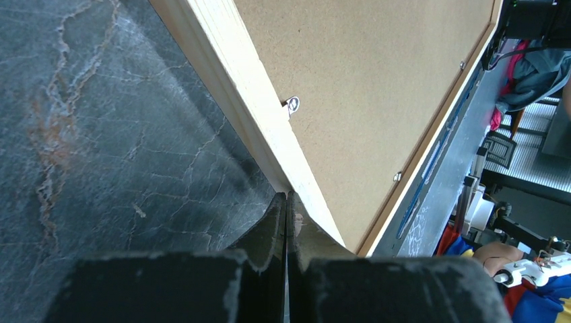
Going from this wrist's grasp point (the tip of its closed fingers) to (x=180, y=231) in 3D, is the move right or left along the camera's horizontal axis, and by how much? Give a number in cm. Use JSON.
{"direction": "left", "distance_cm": 4.5}

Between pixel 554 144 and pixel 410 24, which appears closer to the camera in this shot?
pixel 410 24

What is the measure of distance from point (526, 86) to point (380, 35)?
2.980ft

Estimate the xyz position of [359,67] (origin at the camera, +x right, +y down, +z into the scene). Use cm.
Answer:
(4.5, -6.1, 18.6)

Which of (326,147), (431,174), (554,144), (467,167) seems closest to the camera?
(326,147)

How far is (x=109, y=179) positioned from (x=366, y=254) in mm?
242

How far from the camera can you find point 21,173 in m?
0.077

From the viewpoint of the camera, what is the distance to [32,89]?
7.4 centimetres

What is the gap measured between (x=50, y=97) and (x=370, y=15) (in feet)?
0.549

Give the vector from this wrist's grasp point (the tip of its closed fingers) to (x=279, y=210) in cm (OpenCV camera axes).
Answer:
(-0.2, 0.0, -3.5)

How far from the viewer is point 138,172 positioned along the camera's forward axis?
10.2 centimetres

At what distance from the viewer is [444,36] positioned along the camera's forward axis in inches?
11.49

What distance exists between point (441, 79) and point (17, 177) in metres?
0.361

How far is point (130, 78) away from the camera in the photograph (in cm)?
9.0

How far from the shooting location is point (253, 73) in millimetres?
102

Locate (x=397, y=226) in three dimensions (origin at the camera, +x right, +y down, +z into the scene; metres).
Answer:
(0.150, 0.089, 0.405)

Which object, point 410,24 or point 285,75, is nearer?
point 285,75

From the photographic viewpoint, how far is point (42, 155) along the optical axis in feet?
0.260

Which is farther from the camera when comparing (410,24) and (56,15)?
(410,24)

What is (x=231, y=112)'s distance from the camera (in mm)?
117

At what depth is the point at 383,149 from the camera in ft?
0.844

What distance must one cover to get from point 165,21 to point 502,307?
10.6 centimetres

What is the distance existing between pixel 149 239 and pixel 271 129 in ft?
0.212

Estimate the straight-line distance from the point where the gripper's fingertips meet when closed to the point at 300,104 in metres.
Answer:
0.050

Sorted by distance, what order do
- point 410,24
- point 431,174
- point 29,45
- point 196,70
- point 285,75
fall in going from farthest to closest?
1. point 431,174
2. point 410,24
3. point 285,75
4. point 196,70
5. point 29,45

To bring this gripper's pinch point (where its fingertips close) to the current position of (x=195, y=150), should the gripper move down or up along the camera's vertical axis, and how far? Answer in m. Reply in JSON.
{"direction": "up", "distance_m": 0.023}

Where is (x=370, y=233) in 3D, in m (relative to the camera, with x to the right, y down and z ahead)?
(0.082, 0.072, 0.294)
